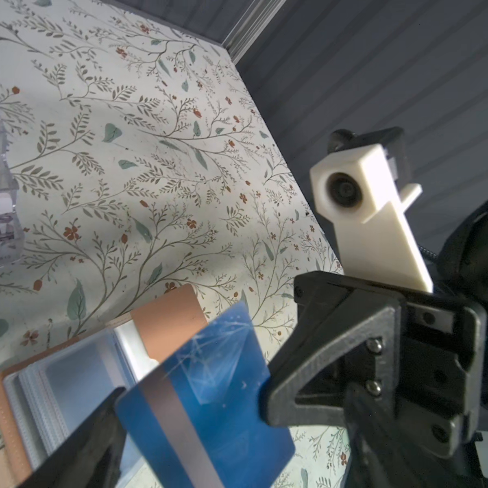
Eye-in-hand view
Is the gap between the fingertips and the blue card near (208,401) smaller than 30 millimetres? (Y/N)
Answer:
Y
